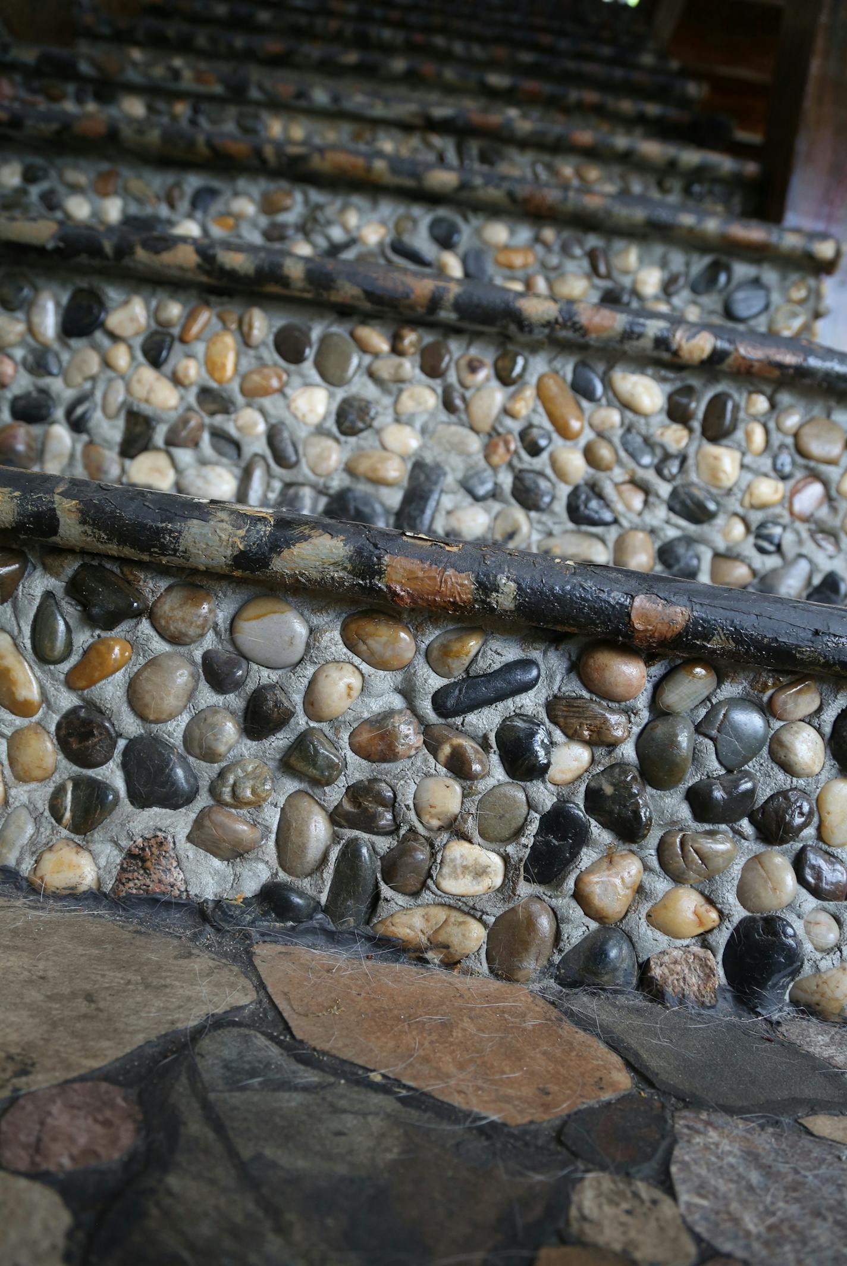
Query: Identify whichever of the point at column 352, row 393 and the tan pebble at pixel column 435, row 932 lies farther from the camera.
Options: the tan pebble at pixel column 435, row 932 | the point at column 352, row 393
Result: the point at column 352, row 393
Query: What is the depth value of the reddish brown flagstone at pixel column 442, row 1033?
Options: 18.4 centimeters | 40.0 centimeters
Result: 40.0 centimeters
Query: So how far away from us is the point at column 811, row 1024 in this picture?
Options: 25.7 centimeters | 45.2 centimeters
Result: 45.2 centimeters
